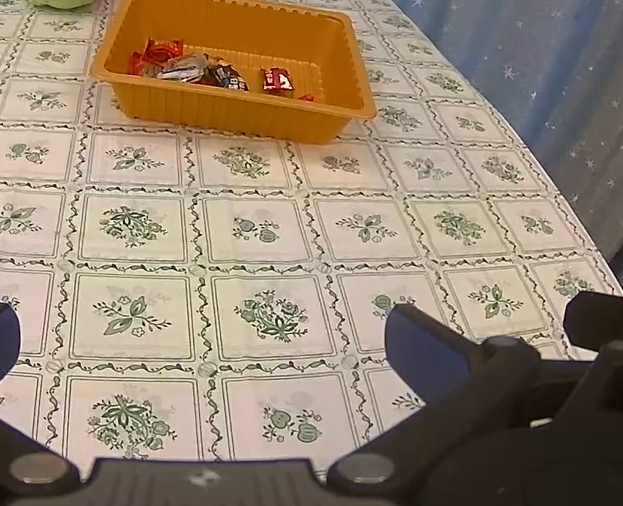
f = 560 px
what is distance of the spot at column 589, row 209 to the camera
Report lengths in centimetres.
141.8 cm
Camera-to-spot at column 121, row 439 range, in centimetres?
31.5 cm
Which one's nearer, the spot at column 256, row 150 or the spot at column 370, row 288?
the spot at column 370, row 288
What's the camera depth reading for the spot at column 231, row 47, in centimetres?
64.1 cm
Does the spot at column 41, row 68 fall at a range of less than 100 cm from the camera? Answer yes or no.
yes
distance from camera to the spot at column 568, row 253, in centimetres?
53.7 cm
